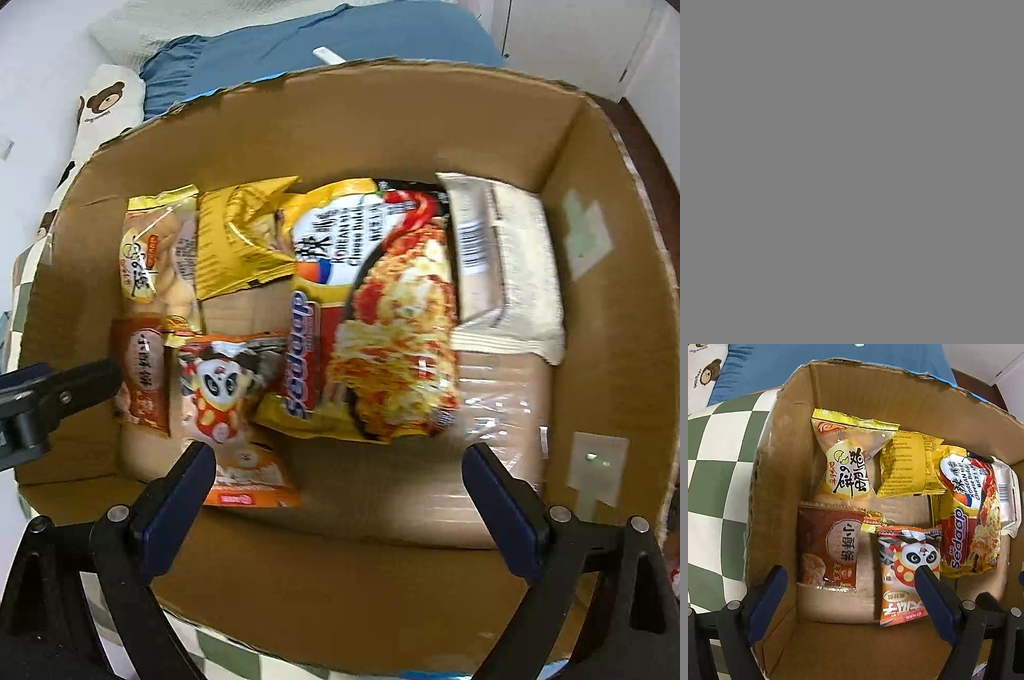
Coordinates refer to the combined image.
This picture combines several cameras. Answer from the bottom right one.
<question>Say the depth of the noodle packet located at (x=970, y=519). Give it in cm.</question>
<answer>about 17.5 cm</answer>
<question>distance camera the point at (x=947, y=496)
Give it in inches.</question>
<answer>about 7.4 in</answer>
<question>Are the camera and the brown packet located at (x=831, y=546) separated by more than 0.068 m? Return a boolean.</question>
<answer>true</answer>
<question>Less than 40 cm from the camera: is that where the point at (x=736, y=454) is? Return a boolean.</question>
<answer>true</answer>
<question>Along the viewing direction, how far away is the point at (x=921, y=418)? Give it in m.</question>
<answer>about 0.164 m</answer>
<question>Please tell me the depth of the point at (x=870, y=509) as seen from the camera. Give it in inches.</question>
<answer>about 7.0 in</answer>
